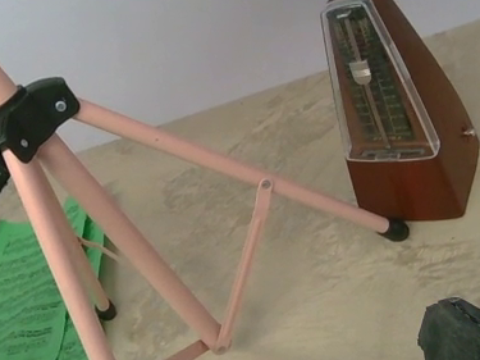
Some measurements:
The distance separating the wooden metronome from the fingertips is 14 inches.
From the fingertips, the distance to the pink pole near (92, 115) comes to 9 inches.
